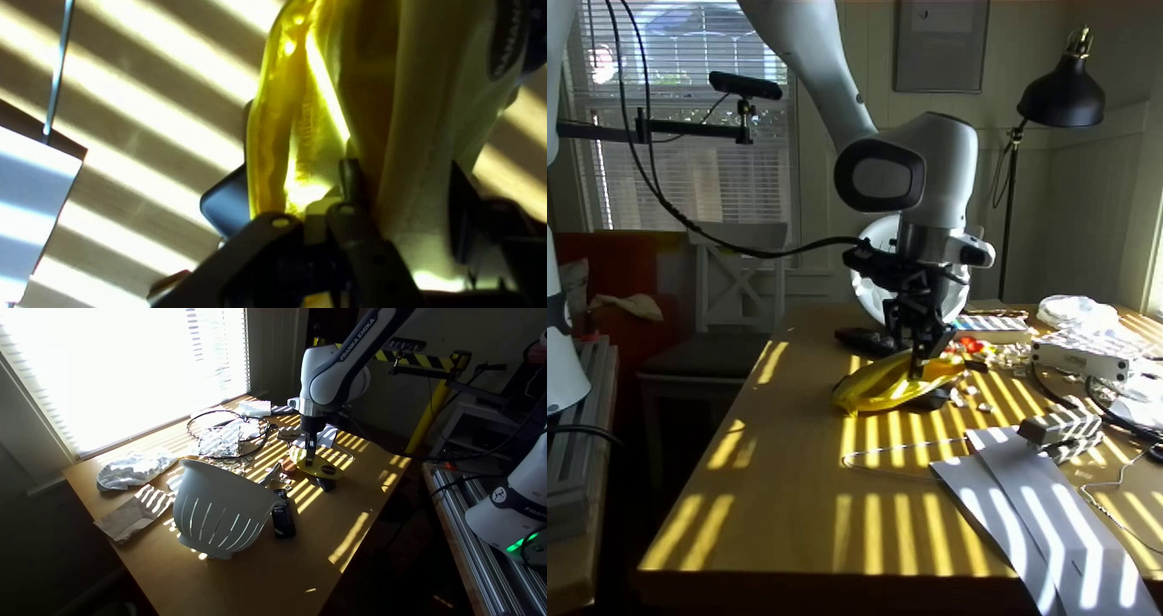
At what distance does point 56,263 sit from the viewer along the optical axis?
22.3 cm

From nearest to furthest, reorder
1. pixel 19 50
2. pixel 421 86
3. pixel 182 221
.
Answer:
pixel 421 86 < pixel 19 50 < pixel 182 221

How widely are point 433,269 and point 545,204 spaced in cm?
11.3

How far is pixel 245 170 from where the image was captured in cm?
18.0

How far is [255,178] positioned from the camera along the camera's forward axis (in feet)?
0.55

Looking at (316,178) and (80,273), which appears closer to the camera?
(316,178)

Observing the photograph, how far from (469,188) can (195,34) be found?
0.12 m

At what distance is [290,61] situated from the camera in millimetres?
155

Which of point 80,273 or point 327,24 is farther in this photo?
point 80,273

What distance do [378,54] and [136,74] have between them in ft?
0.34

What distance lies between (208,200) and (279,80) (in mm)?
57

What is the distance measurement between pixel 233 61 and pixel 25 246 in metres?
0.12

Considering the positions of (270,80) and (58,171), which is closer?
(270,80)

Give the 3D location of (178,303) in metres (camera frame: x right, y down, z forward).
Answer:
(-0.018, 0.029, 0.094)

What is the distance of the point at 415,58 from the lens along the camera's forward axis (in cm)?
12.3

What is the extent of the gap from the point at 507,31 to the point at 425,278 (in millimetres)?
82

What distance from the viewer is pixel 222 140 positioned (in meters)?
0.20

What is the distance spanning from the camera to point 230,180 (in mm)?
182

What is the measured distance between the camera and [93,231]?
0.22 metres

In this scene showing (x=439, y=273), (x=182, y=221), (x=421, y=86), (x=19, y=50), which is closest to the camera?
(x=421, y=86)

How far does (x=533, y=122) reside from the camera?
20.3 cm

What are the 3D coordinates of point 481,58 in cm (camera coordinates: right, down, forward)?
(6.3, -2.9, 13.2)

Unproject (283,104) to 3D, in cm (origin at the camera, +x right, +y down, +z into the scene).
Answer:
(0.4, -1.7, 15.6)
